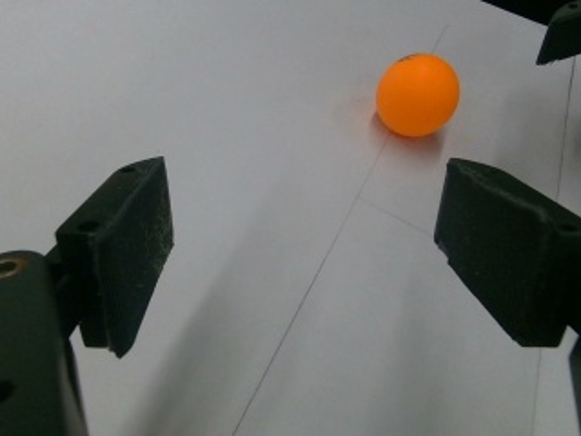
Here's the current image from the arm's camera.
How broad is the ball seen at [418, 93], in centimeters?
4.0cm

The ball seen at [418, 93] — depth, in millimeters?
184mm

